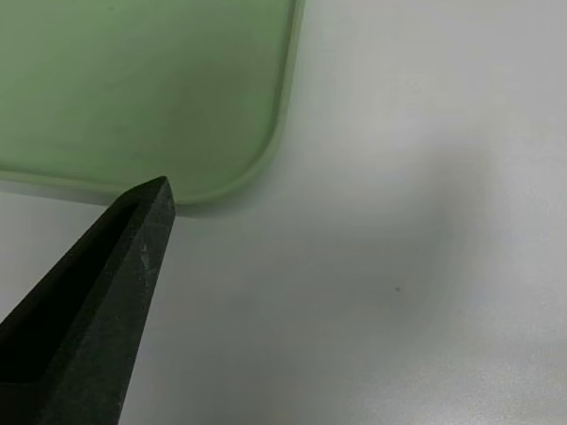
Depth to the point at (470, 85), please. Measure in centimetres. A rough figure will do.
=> around 23cm
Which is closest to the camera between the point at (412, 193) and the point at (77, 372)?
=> the point at (77, 372)
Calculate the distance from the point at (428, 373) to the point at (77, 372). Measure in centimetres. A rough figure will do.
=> around 15cm
